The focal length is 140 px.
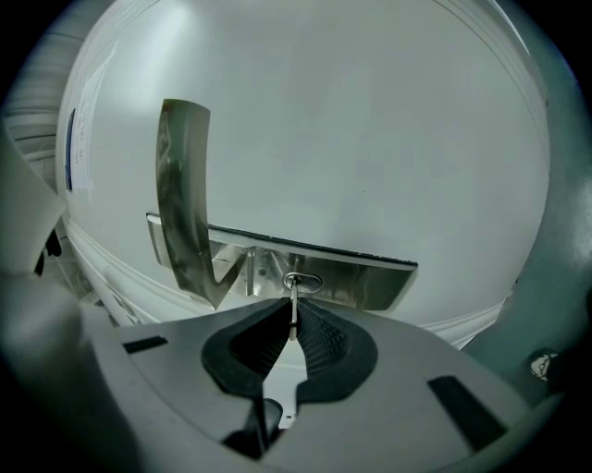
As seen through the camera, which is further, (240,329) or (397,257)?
(397,257)

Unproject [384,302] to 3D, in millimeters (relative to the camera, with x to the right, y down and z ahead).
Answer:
(114, 93, 151)

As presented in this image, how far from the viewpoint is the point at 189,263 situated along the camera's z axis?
8.0 centimetres

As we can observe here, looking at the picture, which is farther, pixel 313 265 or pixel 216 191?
pixel 313 265

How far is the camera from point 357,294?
0.494 feet

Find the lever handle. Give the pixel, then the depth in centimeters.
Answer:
(185, 203), 6.8 centimeters

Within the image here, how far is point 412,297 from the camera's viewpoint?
0.149m

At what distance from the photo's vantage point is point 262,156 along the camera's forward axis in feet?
0.343

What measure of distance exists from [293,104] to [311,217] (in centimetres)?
9.5

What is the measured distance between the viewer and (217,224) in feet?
0.416

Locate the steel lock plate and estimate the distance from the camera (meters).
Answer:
[370,278], 0.144 meters

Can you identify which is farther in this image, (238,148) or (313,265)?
(313,265)

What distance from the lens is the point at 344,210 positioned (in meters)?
0.117

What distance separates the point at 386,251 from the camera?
0.421ft

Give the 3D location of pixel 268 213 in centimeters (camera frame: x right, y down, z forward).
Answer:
(-2.4, -1.5, 12.2)

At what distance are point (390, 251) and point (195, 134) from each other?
0.185 metres

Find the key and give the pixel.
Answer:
[294, 306]

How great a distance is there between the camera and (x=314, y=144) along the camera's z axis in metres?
0.099

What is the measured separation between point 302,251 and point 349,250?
4.6cm

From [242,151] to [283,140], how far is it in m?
0.035
